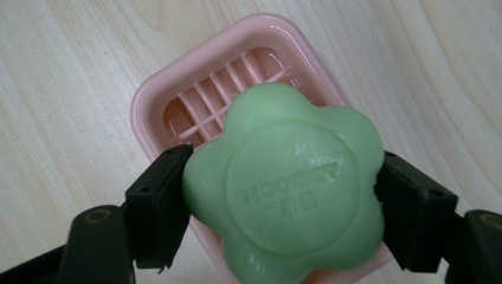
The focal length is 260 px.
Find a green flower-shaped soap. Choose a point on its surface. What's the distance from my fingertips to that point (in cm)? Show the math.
Where the fingertips would meet: at (270, 156), depth ≈ 11.2 cm
Green flower-shaped soap: at (284, 189), depth ≈ 5.9 cm
Forward = object depth - fingertip depth = 5.9 - 11.2 = -5.3 cm
Right of the fingertips ≈ -0.1 cm
Down from the fingertips ≈ 0.5 cm
Straight-line distance = √(forward² + right² + down²) = √((-5.3)² + (-0.1)² + 0.5²) = 5.3 cm
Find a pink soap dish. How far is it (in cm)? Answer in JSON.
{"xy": [178, 89], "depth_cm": 11.5}
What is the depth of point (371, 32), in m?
0.139
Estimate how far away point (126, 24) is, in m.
0.143
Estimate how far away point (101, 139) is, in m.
0.144
